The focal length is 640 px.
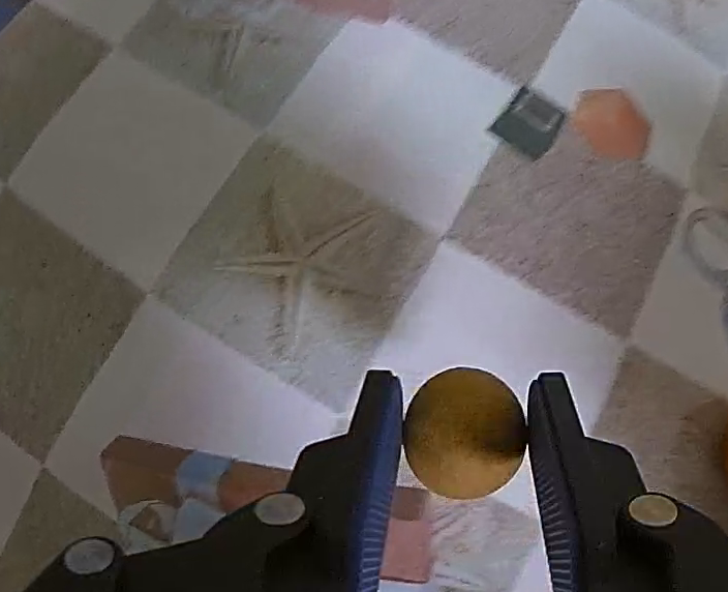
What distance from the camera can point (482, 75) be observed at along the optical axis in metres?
0.204

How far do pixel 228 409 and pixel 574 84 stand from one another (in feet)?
0.515

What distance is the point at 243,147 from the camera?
7.61 inches

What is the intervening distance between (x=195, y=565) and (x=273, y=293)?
0.120 metres

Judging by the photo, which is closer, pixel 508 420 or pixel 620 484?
pixel 620 484

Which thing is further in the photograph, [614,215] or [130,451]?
[614,215]

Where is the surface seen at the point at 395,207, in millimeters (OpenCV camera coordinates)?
(9, -27, 192)

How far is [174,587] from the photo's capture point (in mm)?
70

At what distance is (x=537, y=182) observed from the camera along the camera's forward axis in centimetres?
19.6

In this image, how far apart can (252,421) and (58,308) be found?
0.224 feet

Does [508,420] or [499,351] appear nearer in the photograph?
[508,420]

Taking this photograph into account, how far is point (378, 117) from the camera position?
7.80 inches

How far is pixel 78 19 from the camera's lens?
202mm

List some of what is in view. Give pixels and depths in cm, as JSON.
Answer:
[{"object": "small round tan fruit", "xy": [464, 433], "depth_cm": 11.6}, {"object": "tabletop", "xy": [343, 32], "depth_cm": 20.5}]

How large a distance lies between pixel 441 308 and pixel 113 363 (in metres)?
0.098

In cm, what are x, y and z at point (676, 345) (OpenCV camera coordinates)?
(9.9, 1.8, 18.6)

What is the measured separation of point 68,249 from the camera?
18.2 centimetres

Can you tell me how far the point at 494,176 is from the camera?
0.195 m
